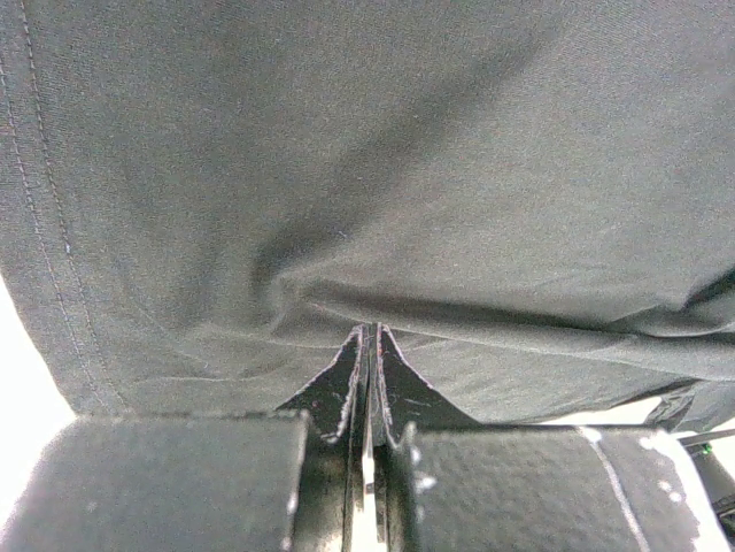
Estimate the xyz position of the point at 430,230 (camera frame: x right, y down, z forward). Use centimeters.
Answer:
(2.3, -2.0, 18.9)

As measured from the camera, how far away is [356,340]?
0.13 metres

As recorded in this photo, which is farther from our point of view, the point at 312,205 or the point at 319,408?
the point at 312,205

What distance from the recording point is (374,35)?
0.13 metres

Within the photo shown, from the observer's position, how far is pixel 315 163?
0.502 feet

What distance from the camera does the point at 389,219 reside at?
0.584ft

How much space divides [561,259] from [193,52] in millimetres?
186

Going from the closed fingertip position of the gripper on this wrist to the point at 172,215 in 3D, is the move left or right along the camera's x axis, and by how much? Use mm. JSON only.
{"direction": "left", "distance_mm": 66}

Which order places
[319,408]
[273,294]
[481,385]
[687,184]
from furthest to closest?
1. [481,385]
2. [687,184]
3. [273,294]
4. [319,408]

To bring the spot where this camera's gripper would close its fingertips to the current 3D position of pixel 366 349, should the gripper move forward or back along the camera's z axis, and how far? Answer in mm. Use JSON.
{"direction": "back", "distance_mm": 29}

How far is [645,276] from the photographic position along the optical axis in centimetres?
26.1

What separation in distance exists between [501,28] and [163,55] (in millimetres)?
100

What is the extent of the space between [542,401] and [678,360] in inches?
4.32

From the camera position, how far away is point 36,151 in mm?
126

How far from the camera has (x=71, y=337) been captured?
17.4 centimetres

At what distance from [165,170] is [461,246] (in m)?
0.12

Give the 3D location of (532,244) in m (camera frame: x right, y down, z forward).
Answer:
(0.075, -0.016, 0.213)

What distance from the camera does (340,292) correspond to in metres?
0.20

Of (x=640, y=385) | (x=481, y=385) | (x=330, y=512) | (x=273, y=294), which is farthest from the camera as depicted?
(x=640, y=385)

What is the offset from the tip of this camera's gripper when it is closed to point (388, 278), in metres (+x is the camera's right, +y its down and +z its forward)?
(0.008, -0.018, 0.052)

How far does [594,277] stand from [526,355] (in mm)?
68

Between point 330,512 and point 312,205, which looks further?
point 312,205

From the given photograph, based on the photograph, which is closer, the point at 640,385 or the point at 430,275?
the point at 430,275

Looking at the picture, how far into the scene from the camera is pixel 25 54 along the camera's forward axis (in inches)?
4.35

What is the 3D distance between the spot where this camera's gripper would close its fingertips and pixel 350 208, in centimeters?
4.9

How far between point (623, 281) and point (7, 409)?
1.026 ft

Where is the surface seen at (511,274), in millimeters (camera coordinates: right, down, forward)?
(69, -2, 224)
